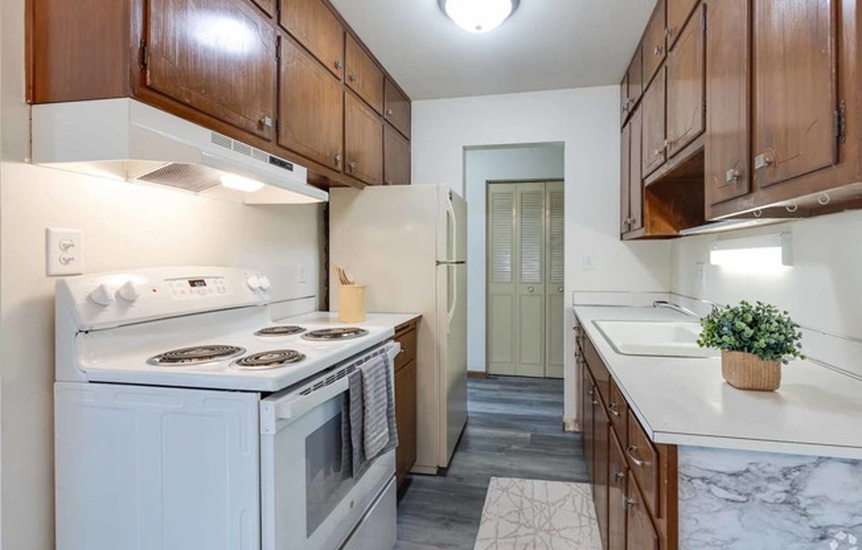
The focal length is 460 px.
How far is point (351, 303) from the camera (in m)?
2.285
